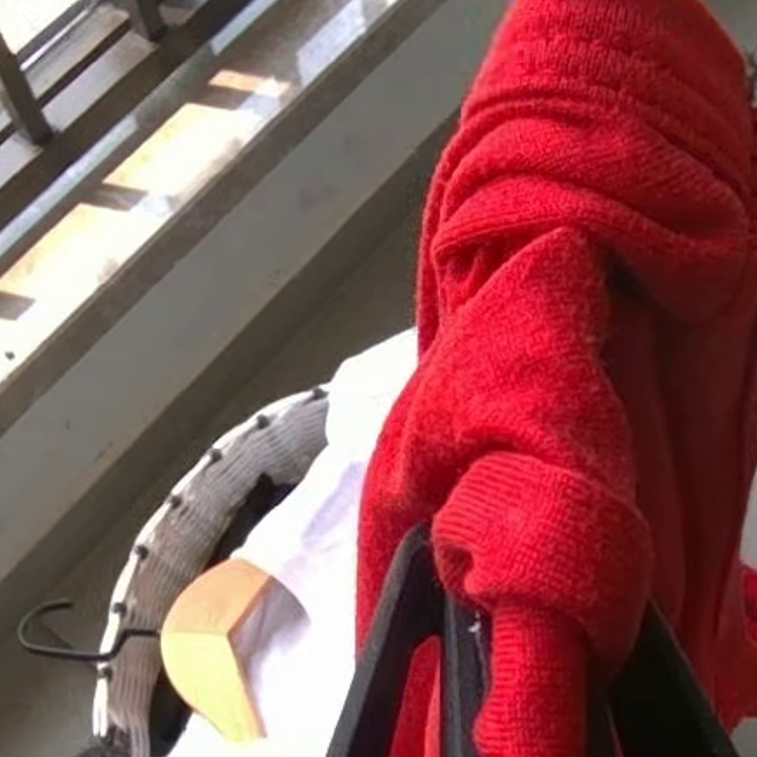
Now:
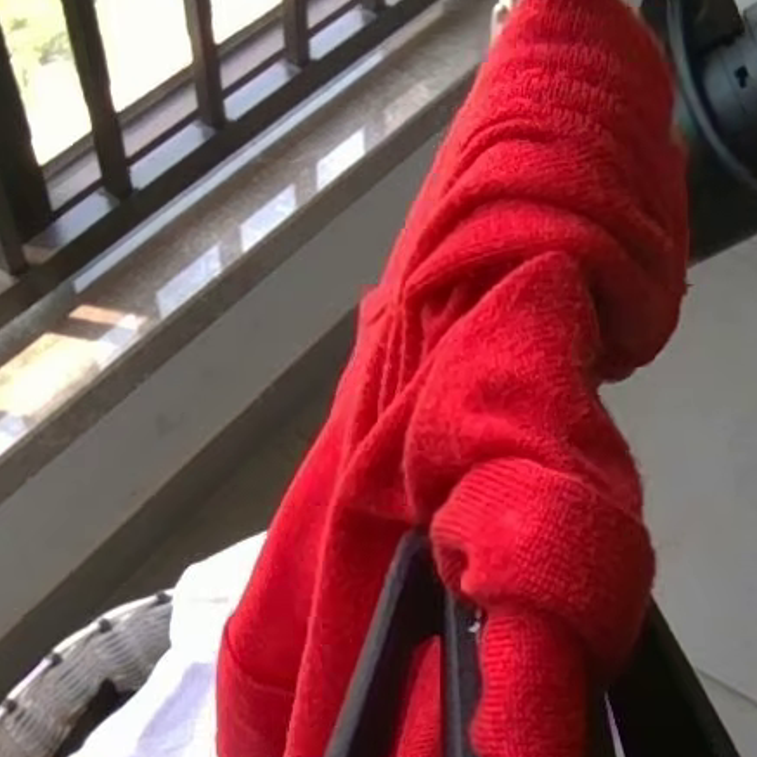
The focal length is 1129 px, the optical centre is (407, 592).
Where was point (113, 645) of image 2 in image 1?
[270, 440]
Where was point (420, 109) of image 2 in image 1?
out of view
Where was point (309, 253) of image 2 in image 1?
[455, 3]
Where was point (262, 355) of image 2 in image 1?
[407, 118]
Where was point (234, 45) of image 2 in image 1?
out of view
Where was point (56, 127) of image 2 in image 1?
out of view
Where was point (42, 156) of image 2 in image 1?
out of view
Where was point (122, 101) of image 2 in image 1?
out of view
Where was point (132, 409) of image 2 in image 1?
[276, 183]
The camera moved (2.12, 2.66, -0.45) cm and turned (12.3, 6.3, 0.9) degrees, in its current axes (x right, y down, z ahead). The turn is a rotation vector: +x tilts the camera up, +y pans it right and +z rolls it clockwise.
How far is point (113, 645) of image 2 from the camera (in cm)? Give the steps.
Match in image 1: (270, 440)
Lens distortion: small
With the camera's turn undone = (270, 440) rotated by (-12.3, -6.3, -0.9) degrees = (142, 686)
Parallax in y = 686 - 645 = 41 px
Pixels from centre = 686 - 592 = 94 px
Depth = (focal length * move down - pixels from centre * move ahead) / parallax = (1129 * 2.66 - 94 * (-0.45)) / 41 = (3003.14 - (-42.3)) / 41 = 3045.44 / 41 = 74.3 cm
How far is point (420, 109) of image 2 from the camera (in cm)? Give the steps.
Match in image 1: out of view, so can't triangulate
Estimated depth: about 117.8 cm
